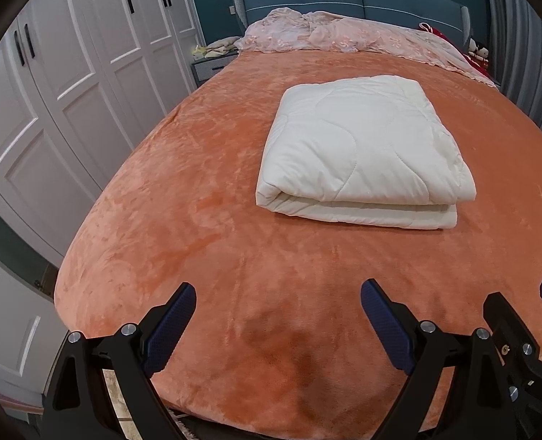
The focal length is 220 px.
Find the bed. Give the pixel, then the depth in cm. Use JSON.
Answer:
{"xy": [212, 216], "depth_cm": 29.6}

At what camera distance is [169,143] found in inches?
18.04

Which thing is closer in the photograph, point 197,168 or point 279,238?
point 279,238

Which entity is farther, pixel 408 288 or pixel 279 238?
pixel 279 238

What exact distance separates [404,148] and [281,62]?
91.5 cm

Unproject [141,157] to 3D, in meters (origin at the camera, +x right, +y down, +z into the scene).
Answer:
(-0.308, -0.148, 0.446)

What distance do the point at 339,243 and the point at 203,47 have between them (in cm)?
201.1

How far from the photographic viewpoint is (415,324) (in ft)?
0.214

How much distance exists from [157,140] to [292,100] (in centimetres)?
36.9

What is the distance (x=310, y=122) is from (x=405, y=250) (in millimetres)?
183

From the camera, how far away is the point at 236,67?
2.815 ft

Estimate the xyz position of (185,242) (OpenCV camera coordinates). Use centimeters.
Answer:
(-11.3, 3.0, 27.5)

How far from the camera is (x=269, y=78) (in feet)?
2.166

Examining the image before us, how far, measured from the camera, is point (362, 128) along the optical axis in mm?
206

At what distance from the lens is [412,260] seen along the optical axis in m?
0.209

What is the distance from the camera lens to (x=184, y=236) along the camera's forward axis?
0.923ft

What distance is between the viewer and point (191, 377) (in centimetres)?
17.3

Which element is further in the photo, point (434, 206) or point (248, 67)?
point (248, 67)

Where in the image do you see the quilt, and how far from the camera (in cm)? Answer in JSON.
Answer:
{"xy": [359, 151], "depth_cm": 19.7}
